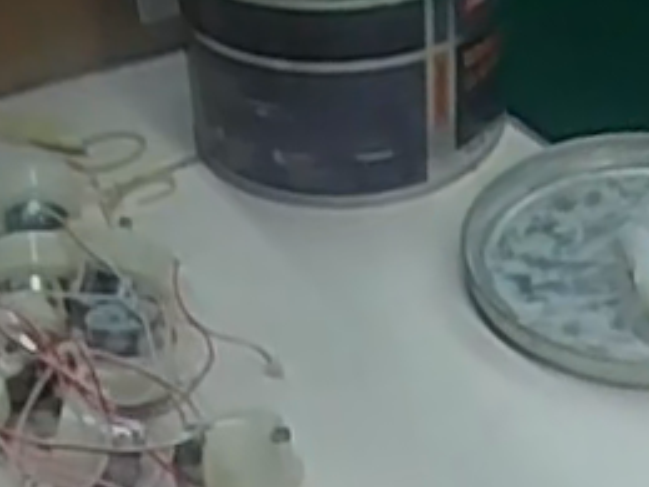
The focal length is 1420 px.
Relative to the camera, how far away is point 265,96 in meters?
0.519

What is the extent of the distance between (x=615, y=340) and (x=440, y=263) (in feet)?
0.236

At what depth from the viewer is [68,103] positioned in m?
0.597

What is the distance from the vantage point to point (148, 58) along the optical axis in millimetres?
623

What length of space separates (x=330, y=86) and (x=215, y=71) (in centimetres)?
4.5

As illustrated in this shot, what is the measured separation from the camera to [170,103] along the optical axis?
0.607 m

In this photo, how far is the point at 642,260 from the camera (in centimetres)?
49.1

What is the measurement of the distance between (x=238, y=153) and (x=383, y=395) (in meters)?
0.130

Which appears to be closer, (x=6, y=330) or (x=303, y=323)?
(x=6, y=330)

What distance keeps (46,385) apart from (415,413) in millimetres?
117

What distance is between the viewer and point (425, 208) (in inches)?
21.37

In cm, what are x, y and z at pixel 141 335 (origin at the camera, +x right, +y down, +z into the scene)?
(-5.8, 2.9, 45.2)

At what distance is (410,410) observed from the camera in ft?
1.493

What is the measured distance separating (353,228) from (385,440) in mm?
114

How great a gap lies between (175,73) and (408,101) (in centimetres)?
13.8

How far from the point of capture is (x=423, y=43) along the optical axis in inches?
20.12

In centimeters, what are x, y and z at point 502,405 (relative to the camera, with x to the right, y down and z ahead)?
(5.7, 5.2, 45.5)

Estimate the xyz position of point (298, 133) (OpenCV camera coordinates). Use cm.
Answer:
(-1.0, -4.1, 53.0)

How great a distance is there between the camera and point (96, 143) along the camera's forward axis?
0.578m
